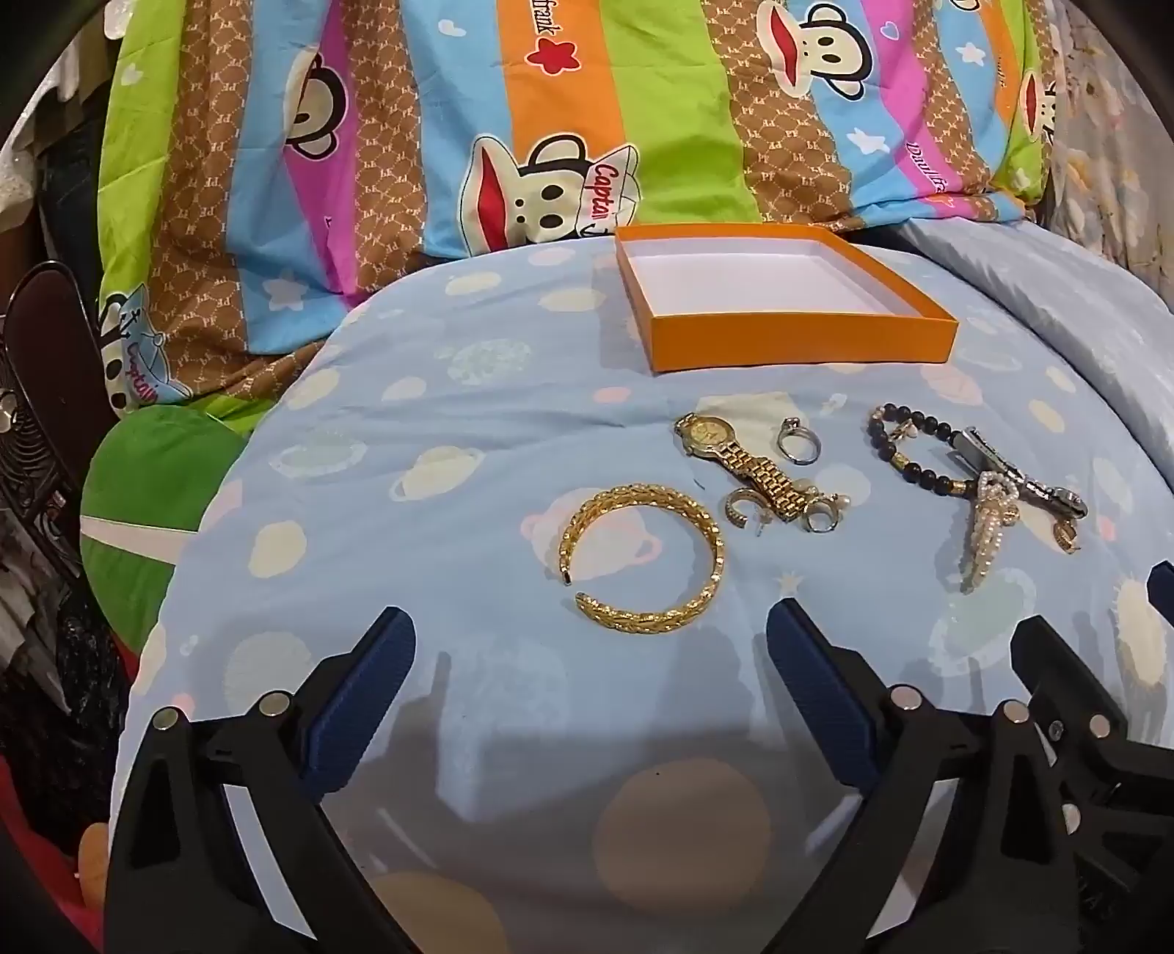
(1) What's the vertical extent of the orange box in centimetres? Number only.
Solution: 3.2
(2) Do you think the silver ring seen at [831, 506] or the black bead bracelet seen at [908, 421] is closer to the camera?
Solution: silver ring
